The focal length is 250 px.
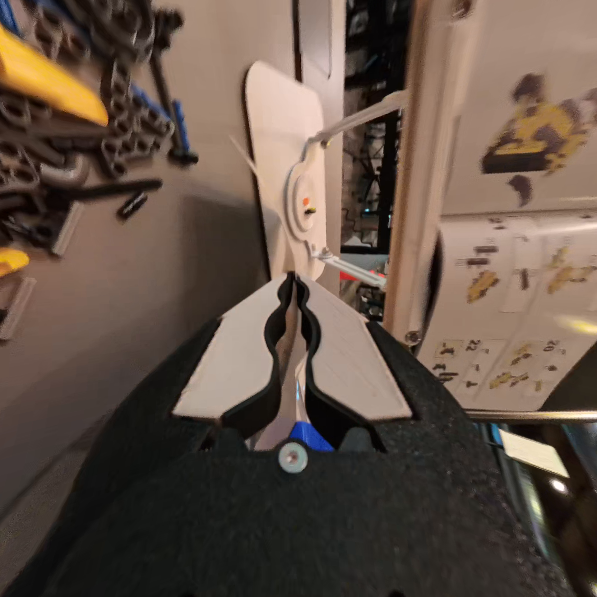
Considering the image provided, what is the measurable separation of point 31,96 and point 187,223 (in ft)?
0.260

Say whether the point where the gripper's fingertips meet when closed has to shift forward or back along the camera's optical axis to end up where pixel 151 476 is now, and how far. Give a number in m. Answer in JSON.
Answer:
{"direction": "back", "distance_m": 0.103}

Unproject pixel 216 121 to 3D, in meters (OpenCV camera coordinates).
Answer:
(-0.056, -0.121, 0.172)

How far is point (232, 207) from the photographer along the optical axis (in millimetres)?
197

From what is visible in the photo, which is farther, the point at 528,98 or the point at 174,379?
the point at 528,98

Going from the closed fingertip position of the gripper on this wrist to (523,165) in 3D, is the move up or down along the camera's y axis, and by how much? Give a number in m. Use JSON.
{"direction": "up", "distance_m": 0.066}

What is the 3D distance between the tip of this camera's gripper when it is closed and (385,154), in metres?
1.632

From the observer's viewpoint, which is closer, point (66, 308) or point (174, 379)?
point (174, 379)

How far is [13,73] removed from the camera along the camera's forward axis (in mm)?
77

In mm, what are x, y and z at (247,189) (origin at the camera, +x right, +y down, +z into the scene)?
(-43, -91, 209)

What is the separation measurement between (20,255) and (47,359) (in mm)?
44

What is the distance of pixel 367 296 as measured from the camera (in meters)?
4.830

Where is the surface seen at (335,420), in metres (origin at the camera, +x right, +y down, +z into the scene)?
(0.010, 0.034, 0.070)

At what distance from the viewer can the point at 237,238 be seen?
206 mm

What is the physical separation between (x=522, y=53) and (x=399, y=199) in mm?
88

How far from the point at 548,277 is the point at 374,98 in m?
4.040

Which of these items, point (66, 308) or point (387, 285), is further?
point (387, 285)

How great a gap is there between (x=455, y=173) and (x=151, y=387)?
0.625 feet

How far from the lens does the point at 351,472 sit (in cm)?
5.0

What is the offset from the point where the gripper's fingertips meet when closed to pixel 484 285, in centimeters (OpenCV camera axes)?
(12.5, 0.6, 1.6)

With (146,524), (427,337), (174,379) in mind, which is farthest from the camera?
(427,337)

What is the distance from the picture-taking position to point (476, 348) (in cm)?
19.7

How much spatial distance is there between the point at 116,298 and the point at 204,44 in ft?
0.536

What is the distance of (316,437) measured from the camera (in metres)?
0.362

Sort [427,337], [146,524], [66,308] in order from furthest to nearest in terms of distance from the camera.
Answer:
[427,337] → [66,308] → [146,524]

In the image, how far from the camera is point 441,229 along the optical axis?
6.62 inches

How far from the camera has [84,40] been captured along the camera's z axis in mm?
98
